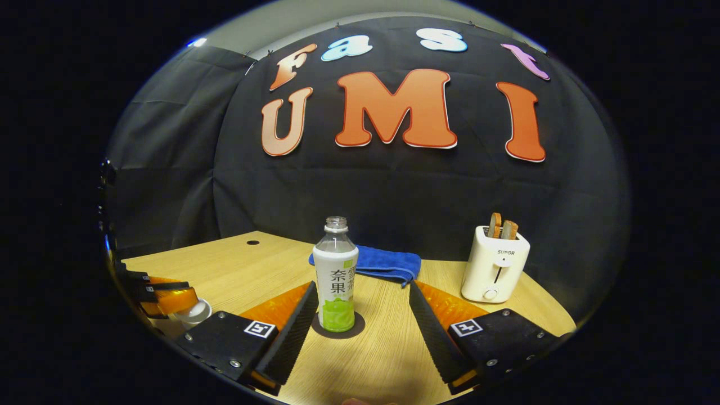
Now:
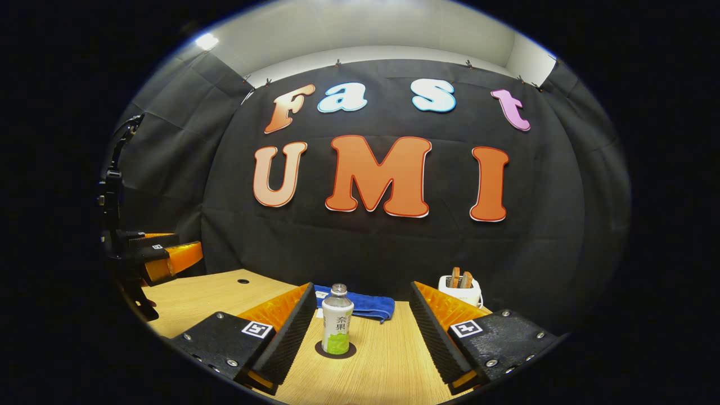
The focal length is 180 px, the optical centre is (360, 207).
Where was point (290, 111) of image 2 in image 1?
[293, 67]
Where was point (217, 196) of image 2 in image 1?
[227, 159]
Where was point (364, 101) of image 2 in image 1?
[369, 46]
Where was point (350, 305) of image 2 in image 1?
[352, 250]
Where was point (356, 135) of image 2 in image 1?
[364, 71]
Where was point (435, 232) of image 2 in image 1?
[468, 169]
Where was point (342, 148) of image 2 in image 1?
[350, 84]
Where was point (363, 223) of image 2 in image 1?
[381, 159]
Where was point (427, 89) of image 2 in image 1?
[434, 35]
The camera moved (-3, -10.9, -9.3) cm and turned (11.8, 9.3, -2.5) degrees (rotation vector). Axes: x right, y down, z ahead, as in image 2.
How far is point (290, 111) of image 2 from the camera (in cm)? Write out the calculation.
Same point in image 1: (293, 67)
Lens distortion: too large to triangulate
Depth ≈ 75.1 cm
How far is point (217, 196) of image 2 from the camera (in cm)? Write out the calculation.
Same point in image 1: (227, 159)
Lens distortion: too large to triangulate
Depth ≈ 76.0 cm
